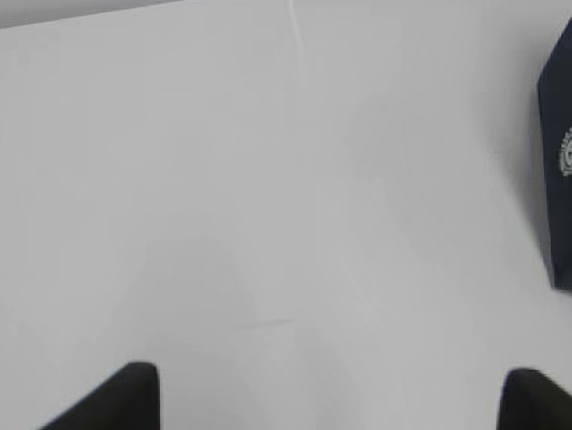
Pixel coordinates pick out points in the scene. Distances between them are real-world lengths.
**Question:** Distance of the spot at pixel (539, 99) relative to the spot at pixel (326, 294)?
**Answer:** 8.4 inches.

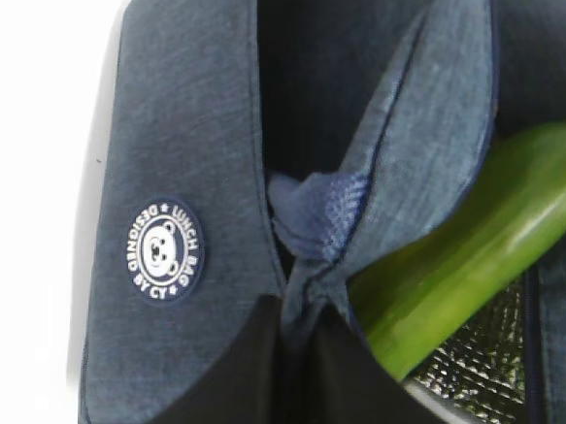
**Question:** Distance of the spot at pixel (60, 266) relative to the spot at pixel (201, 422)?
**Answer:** 7.8 inches.

